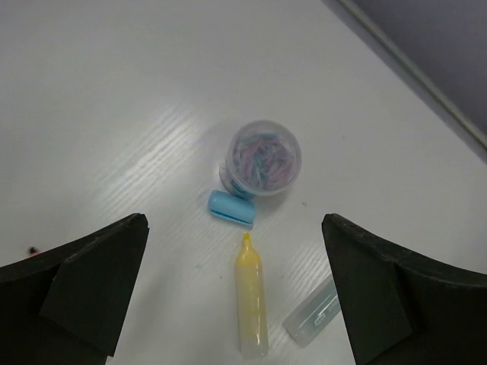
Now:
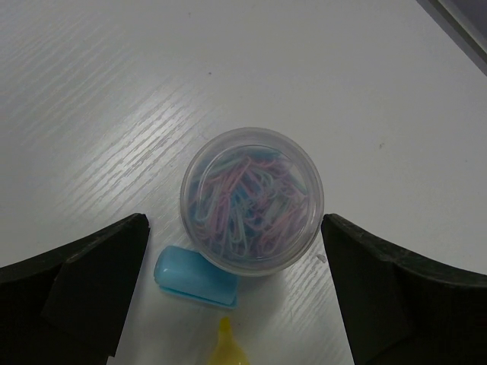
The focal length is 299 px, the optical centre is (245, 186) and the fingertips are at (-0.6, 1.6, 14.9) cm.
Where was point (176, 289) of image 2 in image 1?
[220, 212]
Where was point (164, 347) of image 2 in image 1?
[210, 249]
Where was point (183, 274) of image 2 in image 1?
[224, 203]
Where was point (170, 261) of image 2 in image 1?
[216, 196]
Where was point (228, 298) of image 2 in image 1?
[249, 218]
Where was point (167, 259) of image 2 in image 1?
[215, 195]
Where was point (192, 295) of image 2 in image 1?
[229, 216]
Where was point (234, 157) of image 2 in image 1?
[253, 137]
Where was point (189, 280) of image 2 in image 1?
[227, 207]
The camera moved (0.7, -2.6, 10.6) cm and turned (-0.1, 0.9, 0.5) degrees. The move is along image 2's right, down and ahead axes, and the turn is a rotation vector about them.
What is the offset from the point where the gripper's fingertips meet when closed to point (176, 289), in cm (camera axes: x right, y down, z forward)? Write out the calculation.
In image 1: (220, 212)
Lens distortion: small
Without the rotation = (220, 212) rotated by (0.1, -0.9, -0.5) degrees = (215, 212)
Shift in y = 212 - 289 = -77 px
Pixels from centre = 212 - 186 = 26 px
Depth = (focal length * move down - pixels from centre * move ahead) / shift = (299 * (-2.6) - 26 * 10.6) / (-77) = (-777.4 - 275.6) / (-77) = -1053 / (-77) = 13.7 cm
Right of the camera = (x - centre x) * depth / focal length = (176 - 245) * 13.7 / 299 = -3.2 cm
Down from the camera = (y - centre y) * depth / focal length = (289 - 186) * 13.7 / 299 = 4.7 cm
Offset = (right, down, depth) - fingertips = (-3.2, 4.7, 13.7) - (-0.6, 1.6, 14.9) = (-2.6, 3.1, -1.2) cm
Between the fingers? maybe
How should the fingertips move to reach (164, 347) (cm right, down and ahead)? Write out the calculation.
In image 1: (210, 249)
Lens distortion: small
Without the rotation = (210, 249) rotated by (0.1, -0.9, -0.5) degrees = (206, 249)
Shift in y = 249 - 347 = -98 px
Pixels from centre = 249 - 186 = 63 px
Depth = (focal length * move down - pixels from centre * move ahead) / shift = (299 * (-2.6) - 63 * 10.6) / (-98) = (-777.4 - 667.8) / (-98) = -1445.2 / (-98) = 14.7 cm
Right of the camera = (x - centre x) * depth / focal length = (164 - 245) * 14.7 / 299 = -4.0 cm
Down from the camera = (y - centre y) * depth / focal length = (347 - 186) * 14.7 / 299 = 7.9 cm
Offset = (right, down, depth) - fingertips = (-4.0, 7.9, 14.7) - (-0.6, 1.6, 14.9) = (-3.4, 6.3, -0.2) cm
Between the fingers? no
